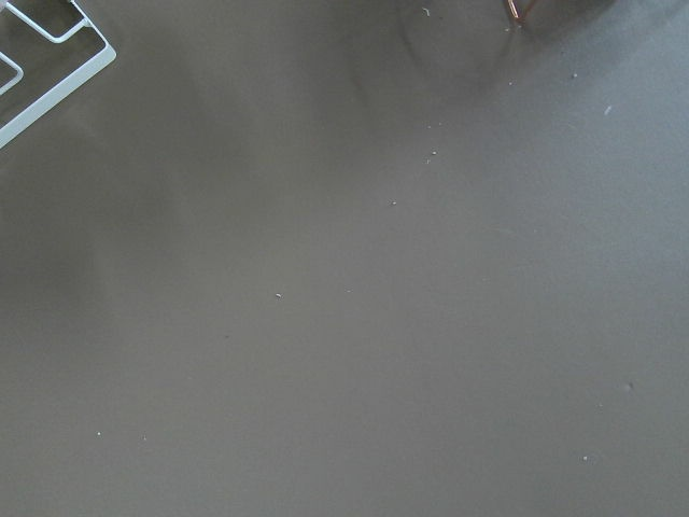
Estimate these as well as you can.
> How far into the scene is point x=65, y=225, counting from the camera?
34.1 centimetres
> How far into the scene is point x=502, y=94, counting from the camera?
36.2 centimetres
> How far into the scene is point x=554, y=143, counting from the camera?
36.0 centimetres
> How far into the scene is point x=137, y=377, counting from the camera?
33.3 centimetres
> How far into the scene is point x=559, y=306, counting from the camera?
34.9 centimetres
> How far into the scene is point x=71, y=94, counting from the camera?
34.9 centimetres
